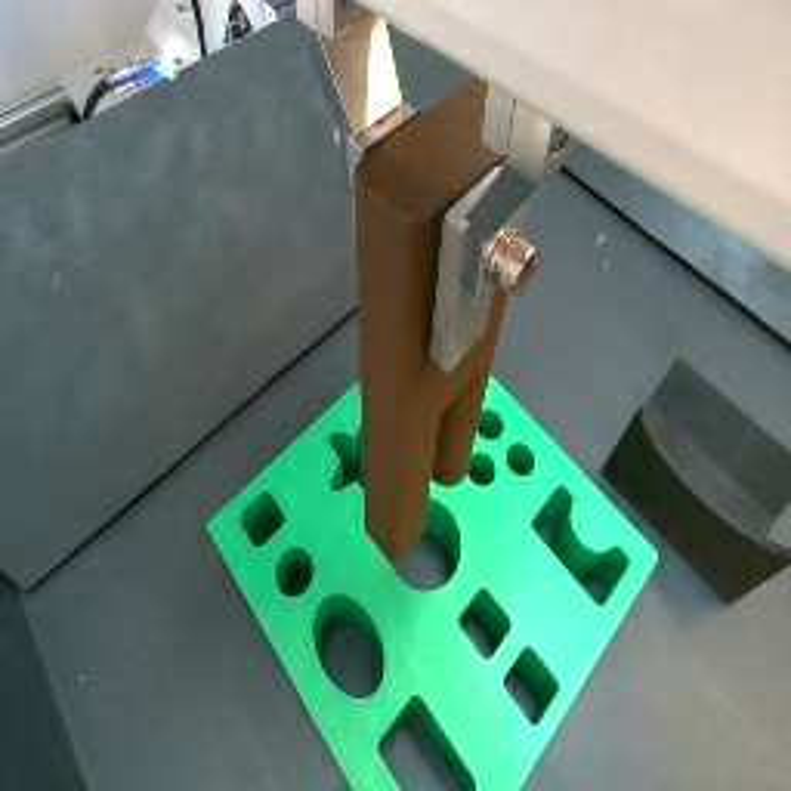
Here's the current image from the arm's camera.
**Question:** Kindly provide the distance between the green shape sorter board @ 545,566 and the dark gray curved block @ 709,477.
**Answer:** ~19.4 cm

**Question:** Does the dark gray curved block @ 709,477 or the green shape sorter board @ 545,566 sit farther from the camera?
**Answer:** the dark gray curved block

